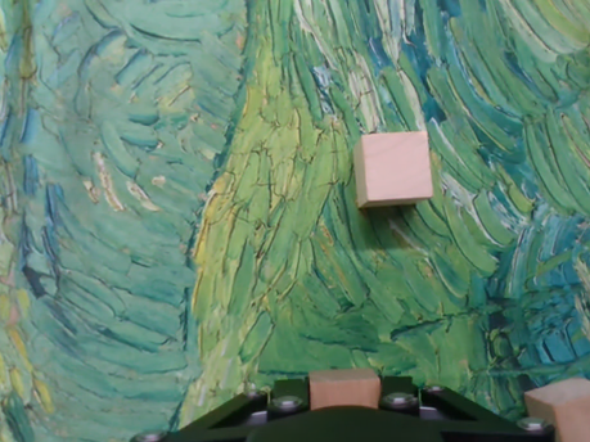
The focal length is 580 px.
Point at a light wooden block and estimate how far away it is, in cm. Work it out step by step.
Pixel: (393, 172)
Edge pixels: (390, 134), (396, 204)
Size in pixels = √((396 - 390)² + (204 - 134)²) = 70 px
Real size ≈ 3.1 cm
Depth = focal length × real size / size in pixels = 580 × 3.1 / 70 = 25.7 cm
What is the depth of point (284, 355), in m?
0.271
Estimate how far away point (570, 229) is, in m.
0.295
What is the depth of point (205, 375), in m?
0.265
